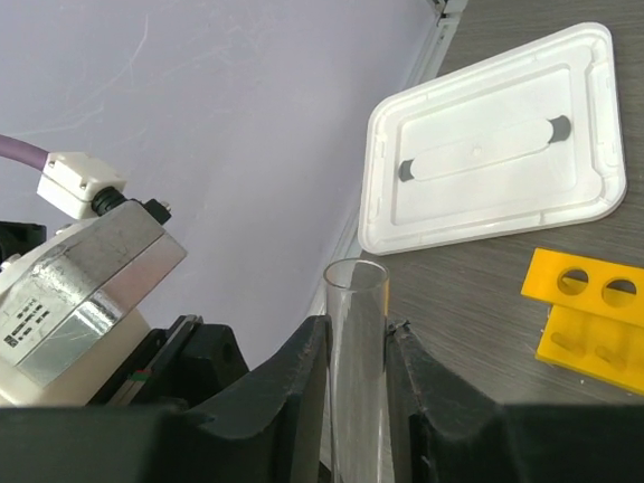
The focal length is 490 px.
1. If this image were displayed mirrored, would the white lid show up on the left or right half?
left
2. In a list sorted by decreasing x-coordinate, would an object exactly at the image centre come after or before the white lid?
after
